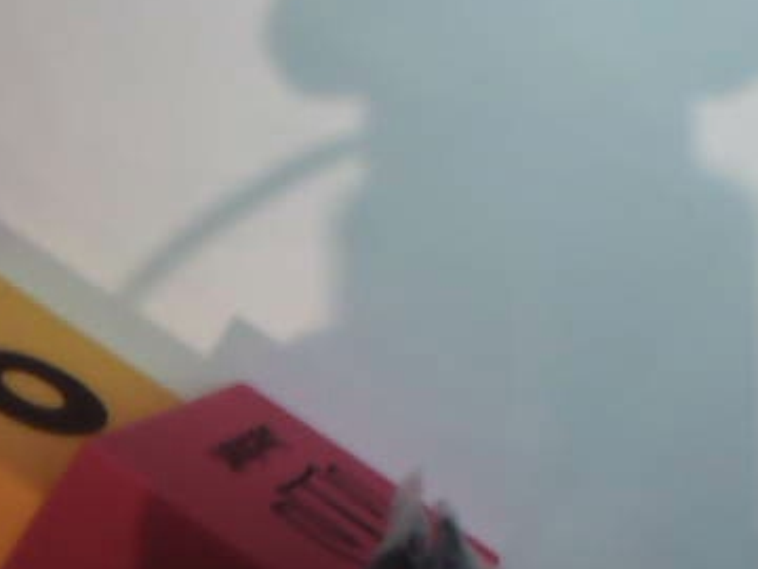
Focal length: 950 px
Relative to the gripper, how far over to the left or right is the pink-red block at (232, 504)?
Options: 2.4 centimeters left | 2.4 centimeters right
2.4 centimeters left
